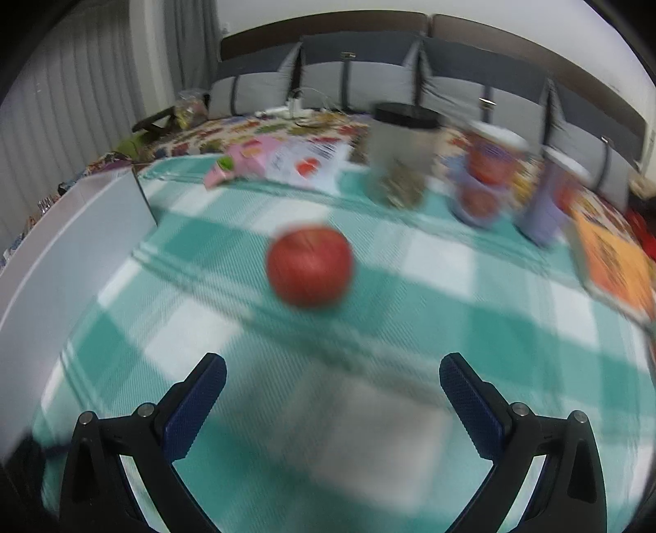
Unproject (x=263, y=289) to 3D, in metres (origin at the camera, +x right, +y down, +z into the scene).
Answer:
(-0.060, 0.007, 0.216)

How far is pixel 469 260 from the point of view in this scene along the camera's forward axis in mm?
229

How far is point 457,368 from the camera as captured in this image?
3.58 inches

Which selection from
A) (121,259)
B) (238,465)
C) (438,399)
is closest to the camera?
(238,465)

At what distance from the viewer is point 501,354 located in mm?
162

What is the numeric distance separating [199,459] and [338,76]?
1223 mm

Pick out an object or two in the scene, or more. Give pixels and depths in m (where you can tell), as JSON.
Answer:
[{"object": "orange book", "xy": [615, 263]}, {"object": "apple", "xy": [310, 267], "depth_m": 0.165}, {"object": "black lid", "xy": [406, 116], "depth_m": 0.210}]

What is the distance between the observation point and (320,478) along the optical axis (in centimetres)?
11.9

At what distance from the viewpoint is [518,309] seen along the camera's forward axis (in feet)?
0.616

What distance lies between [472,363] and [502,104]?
3.407 feet

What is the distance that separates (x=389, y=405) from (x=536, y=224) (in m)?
0.276

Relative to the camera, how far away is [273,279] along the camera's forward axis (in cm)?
17.2

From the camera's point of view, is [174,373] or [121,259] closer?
[174,373]

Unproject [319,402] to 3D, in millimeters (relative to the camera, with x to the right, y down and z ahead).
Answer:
(-8, 79, 153)

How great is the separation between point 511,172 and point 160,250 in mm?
418

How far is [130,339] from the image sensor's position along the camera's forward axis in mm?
182

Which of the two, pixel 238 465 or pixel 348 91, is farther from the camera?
pixel 348 91

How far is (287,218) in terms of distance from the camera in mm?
282
